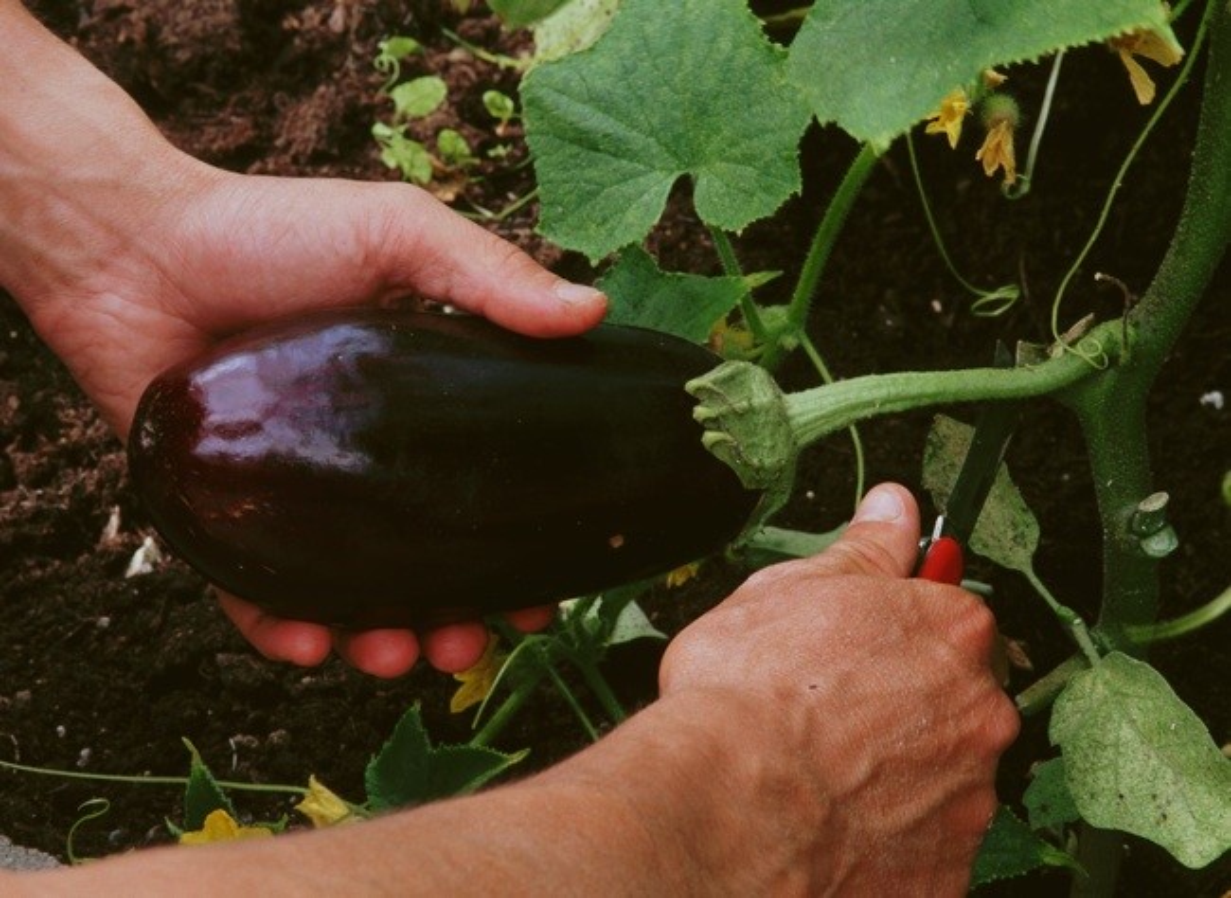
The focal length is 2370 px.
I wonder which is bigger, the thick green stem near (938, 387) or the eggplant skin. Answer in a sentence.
The eggplant skin is the larger one.
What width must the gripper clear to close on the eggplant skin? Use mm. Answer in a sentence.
I'd put it at 85 millimeters.
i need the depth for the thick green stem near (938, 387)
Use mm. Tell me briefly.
About 669 millimeters.
